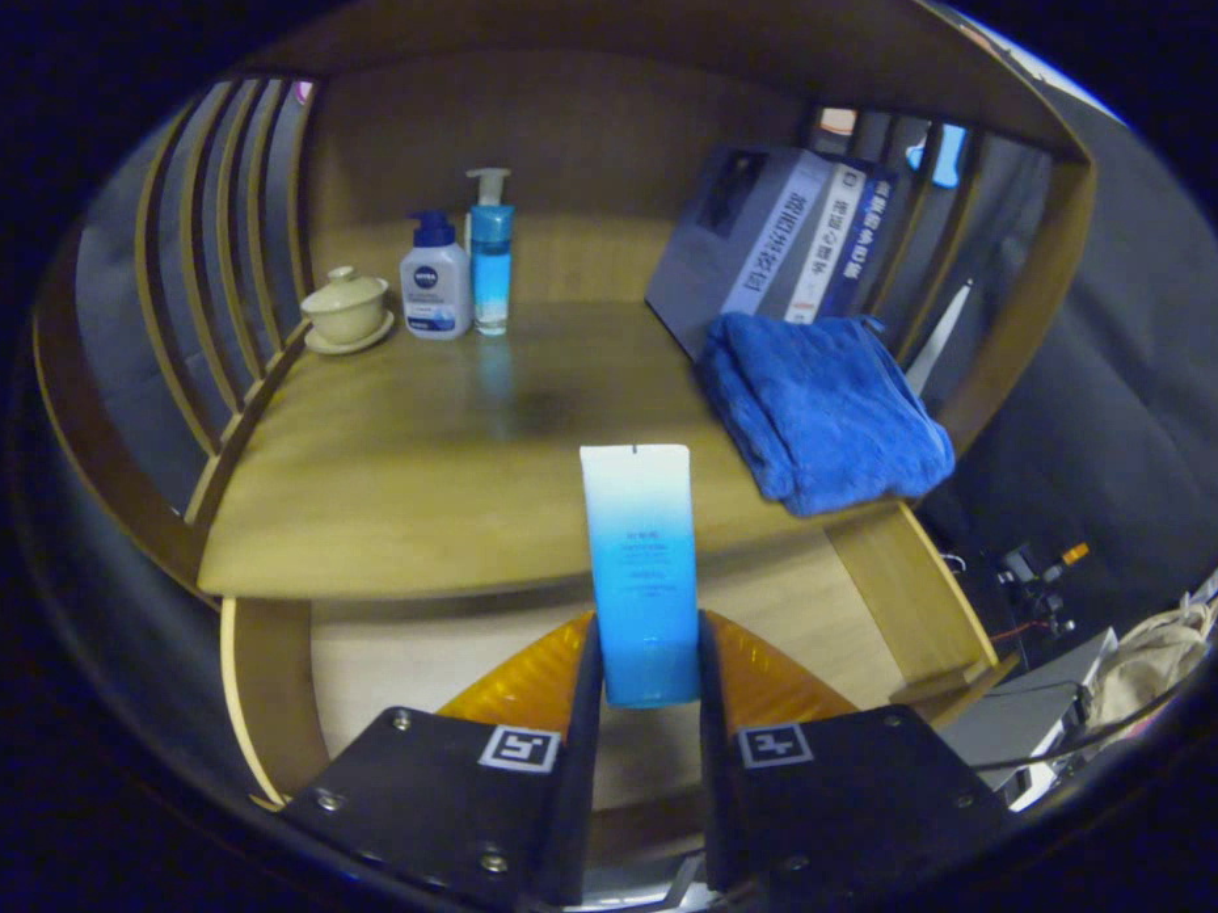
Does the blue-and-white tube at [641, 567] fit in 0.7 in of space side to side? No.
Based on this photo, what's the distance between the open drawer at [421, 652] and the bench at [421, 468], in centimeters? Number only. 16.5
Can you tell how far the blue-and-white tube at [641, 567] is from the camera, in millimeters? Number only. 128
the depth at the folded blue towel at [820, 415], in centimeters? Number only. 26.1
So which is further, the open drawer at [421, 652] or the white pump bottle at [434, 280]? white pump bottle
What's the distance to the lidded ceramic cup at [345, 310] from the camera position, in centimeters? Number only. 27.3
